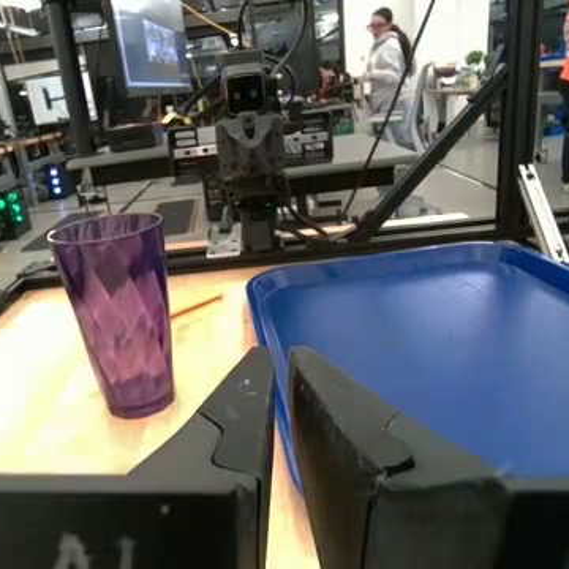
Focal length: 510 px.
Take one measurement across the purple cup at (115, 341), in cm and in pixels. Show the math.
Real size ≈ 16.6 cm
Endpoints: (104, 217), (122, 416)
Apparent size = √((122 - 104)² + (416 - 217)²) = 200 px
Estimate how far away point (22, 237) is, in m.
4.739
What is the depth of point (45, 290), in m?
0.761
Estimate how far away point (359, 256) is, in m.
0.661
